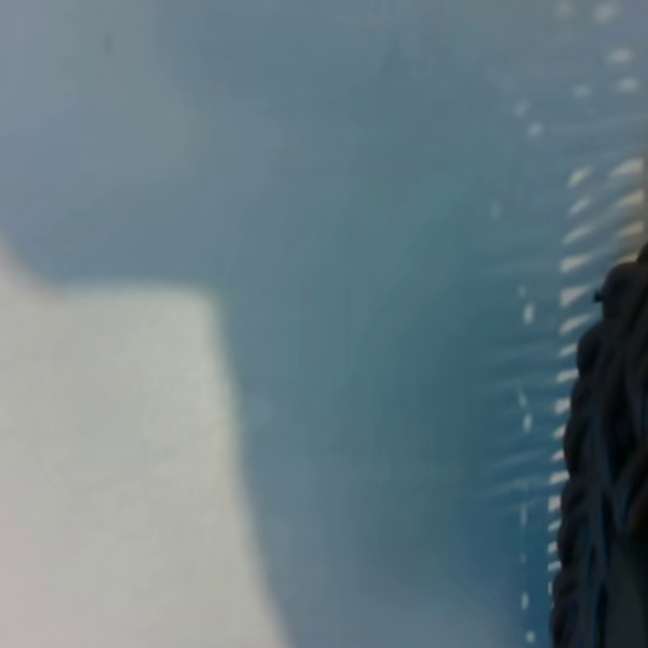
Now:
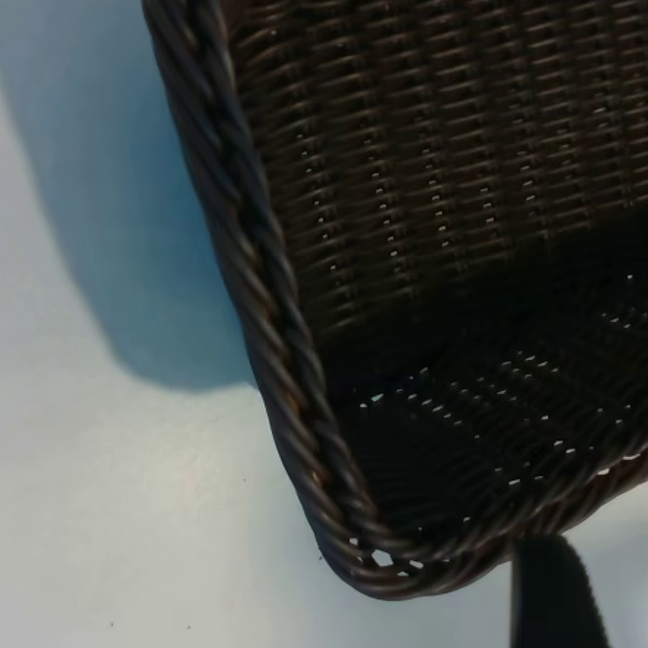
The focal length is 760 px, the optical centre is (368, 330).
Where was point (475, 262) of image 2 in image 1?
out of view
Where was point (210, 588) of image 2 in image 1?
out of view
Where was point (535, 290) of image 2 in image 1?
out of view
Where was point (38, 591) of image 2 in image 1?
out of view
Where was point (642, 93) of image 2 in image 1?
out of view
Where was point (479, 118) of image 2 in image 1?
out of view
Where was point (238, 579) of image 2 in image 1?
out of view
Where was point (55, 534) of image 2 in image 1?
out of view
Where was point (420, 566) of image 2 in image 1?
out of view
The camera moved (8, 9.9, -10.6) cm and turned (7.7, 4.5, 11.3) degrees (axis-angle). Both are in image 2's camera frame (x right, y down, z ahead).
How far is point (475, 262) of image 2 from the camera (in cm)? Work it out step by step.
In image 1: out of view, so can't triangulate
Depth ≈ 26.4 cm
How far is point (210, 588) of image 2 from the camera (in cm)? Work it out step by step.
In image 1: out of view, so can't triangulate
Depth ≈ 25.6 cm
